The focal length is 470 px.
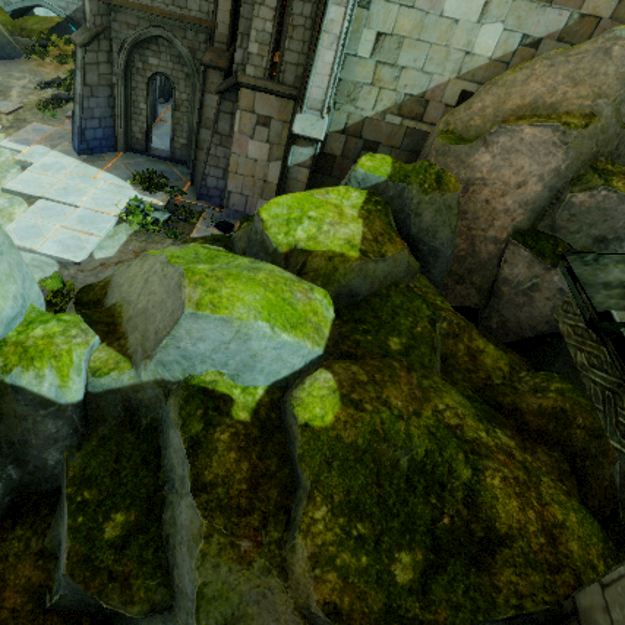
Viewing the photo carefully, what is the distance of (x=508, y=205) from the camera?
31.1 ft

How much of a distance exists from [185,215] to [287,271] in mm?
8062

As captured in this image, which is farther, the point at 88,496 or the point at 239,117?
the point at 239,117

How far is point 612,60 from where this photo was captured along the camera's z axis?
8.46 m

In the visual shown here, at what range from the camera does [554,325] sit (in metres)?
9.60

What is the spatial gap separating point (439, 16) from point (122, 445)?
10714 millimetres

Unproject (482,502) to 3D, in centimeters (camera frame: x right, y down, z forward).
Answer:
(163, 182, 499)

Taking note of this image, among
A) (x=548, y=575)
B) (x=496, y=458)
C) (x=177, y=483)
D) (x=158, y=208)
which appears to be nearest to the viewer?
(x=548, y=575)

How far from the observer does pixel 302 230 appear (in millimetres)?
7539

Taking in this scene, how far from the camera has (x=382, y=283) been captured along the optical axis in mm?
7688

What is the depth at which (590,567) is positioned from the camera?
4.84m

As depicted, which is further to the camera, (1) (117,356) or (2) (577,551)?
(1) (117,356)

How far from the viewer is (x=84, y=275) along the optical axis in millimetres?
11203

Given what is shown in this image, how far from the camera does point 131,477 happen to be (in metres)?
5.40

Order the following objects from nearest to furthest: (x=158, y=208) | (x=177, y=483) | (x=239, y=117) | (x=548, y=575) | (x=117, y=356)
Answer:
(x=548, y=575)
(x=177, y=483)
(x=117, y=356)
(x=239, y=117)
(x=158, y=208)

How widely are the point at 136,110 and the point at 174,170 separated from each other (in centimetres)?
231

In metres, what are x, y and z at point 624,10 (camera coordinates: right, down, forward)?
(6.58, -6.44, 9.84)

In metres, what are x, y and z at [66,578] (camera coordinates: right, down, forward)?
(-2.48, 2.63, 4.82)

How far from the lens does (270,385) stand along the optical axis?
5908mm

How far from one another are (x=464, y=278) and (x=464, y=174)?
2.22 metres

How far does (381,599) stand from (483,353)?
4016 mm

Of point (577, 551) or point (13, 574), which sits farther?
point (13, 574)

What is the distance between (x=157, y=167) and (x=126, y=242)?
13.6 ft
